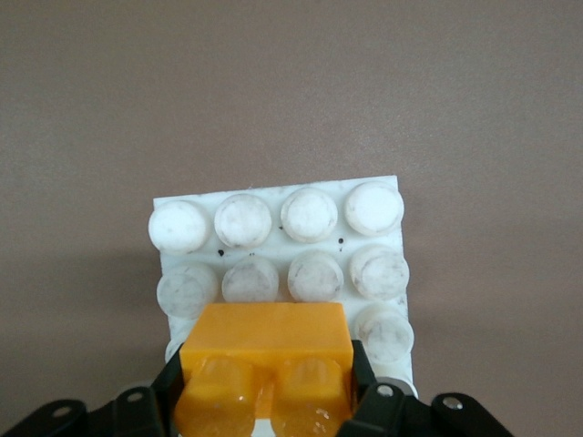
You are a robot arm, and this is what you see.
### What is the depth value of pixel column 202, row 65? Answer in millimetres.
184 mm

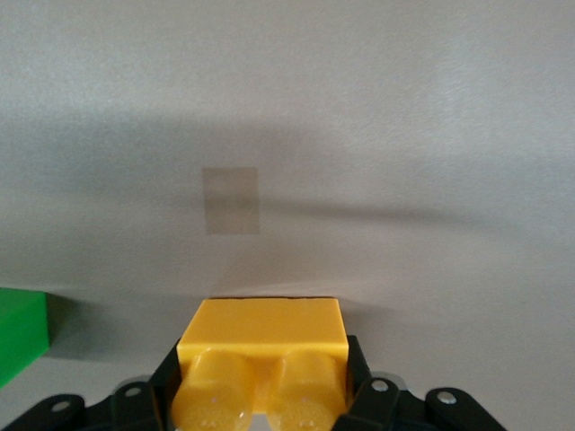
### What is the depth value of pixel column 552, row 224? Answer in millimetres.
156 mm

